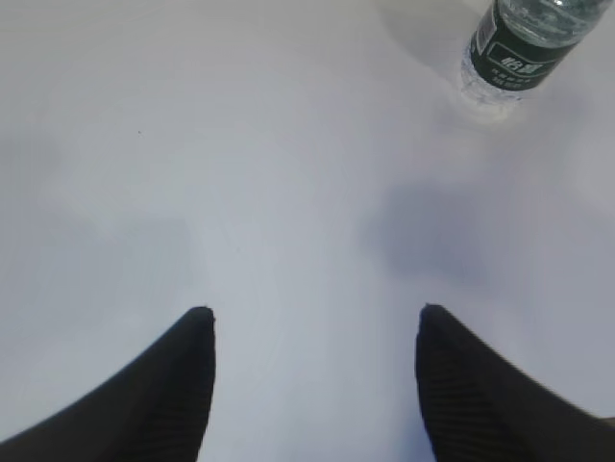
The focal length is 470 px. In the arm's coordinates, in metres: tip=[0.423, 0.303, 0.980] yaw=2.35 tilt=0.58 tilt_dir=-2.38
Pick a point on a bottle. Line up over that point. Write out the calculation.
Bottle: at (522, 38)
Going straight down, the gripper lands at: (308, 325)
Error right in the picture ≈ 0.121 m
Error up in the picture ≈ 0.166 m
Picture right, in the arm's axes = (cos(yaw), sin(yaw)) = (cos(2.35), sin(2.35)) = (-0.703, 0.711)
Picture up, in the arm's axes = (-sin(yaw), cos(yaw)) = (-0.711, -0.703)
Move = error right * picture right + error up * picture up = 0.121 * (-0.703, 0.711) + 0.166 * (-0.711, -0.703) = (-0.203, -0.031) m
Goal = tip + move = (0.423, 0.303) + (-0.203, -0.031) = (0.220, 0.272) m
Distance to move = sqrt((-0.203)^2 + (-0.031)^2) = 0.205 m
Lined up before moving (within 0.02 m)? 0.205 >= 0.02, so no
